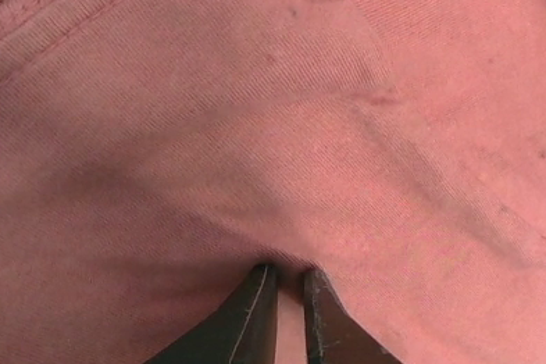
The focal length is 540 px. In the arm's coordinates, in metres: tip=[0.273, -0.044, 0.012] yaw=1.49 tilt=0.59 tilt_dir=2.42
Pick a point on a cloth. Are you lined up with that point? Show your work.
Cloth: at (450, 79)
Going straight down, the gripper lands at: (279, 263)
Gap right in the image ~ 0.053 m
Gap up in the image ~ 0.049 m
Image right, in the arm's axes = (cos(yaw), sin(yaw)) = (cos(1.49), sin(1.49)) = (0.081, 0.997)
Image up, in the arm's axes = (-sin(yaw), cos(yaw)) = (-0.997, 0.081)
Move = gap right * image right + gap up * image up = 0.053 * (0.081, 0.997) + 0.049 * (-0.997, 0.081) = (-0.045, 0.057) m
New position = tip + move = (0.273, -0.044) + (-0.045, 0.057) = (0.228, 0.013) m
Length of the move = sqrt((-0.045)**2 + 0.057**2) = 0.073 m
Lined up (within 0.02 m)? 0.073 >= 0.02, so no
